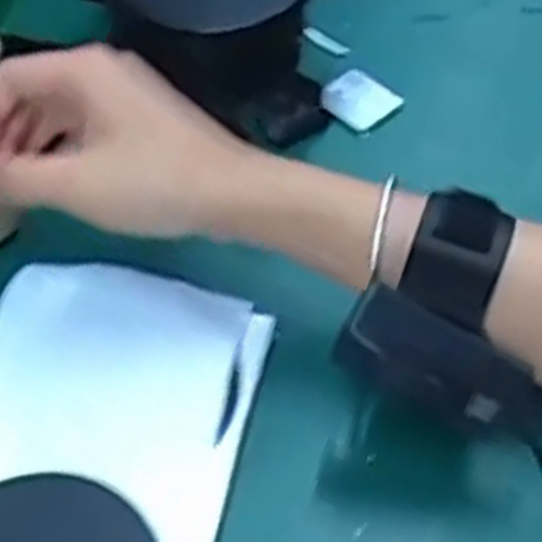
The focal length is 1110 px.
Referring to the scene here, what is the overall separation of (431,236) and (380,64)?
170 millimetres

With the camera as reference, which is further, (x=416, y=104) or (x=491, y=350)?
(x=416, y=104)

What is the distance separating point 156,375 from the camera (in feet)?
1.485

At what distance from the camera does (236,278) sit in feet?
1.595

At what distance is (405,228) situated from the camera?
1.448ft

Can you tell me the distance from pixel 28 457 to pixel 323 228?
14.6 cm

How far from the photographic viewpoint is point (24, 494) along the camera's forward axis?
1.400 feet

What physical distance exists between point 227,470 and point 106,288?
0.330 feet

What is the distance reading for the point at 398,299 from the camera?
448mm

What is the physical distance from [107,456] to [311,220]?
0.401 ft

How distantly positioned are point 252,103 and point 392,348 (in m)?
0.176

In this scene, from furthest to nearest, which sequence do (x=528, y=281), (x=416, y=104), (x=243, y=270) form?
(x=416, y=104), (x=243, y=270), (x=528, y=281)

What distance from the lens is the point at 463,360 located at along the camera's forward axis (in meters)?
0.449

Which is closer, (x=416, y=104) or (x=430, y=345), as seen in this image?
(x=430, y=345)

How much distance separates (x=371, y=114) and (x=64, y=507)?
25.7 centimetres

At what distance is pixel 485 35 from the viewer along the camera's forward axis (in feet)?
1.974

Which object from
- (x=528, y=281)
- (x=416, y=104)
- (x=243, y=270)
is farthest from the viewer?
(x=416, y=104)

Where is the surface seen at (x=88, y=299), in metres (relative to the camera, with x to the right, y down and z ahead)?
(-0.078, 0.012, 0.477)

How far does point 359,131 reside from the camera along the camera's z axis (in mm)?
564

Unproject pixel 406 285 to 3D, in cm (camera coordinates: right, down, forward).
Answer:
(5.4, 0.6, 44.7)

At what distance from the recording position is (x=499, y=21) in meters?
0.606

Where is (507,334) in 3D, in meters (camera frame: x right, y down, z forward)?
(0.095, 0.025, 0.445)
